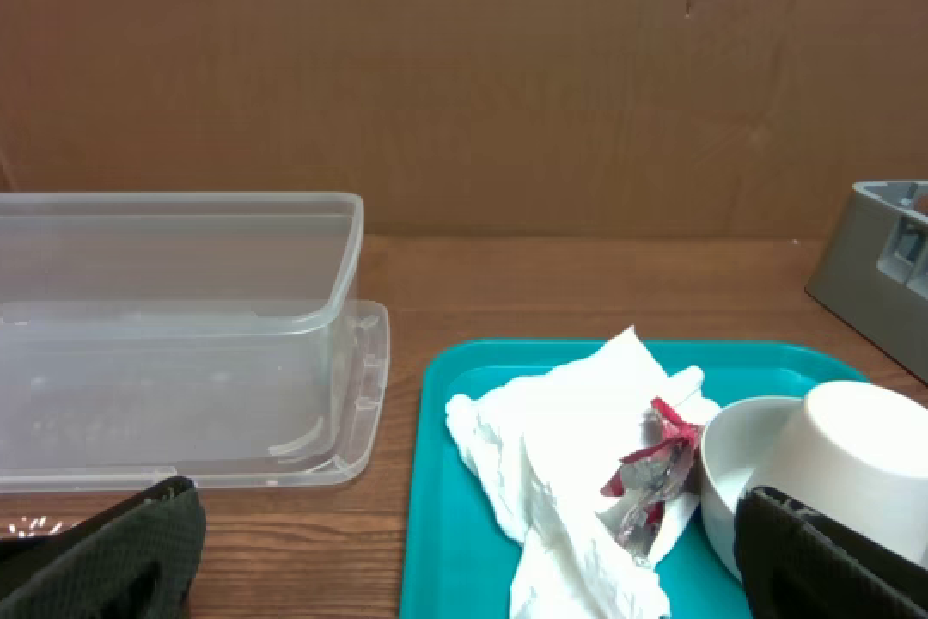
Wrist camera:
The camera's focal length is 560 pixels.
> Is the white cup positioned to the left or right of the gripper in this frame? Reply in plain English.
The answer is right.
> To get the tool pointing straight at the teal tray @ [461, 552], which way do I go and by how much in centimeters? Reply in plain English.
Shift 0.6 cm to the left and 15.1 cm down.
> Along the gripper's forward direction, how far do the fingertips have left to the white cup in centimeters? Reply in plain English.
9.8 cm along the approach axis.
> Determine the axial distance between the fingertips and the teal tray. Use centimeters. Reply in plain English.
12.0 cm more.
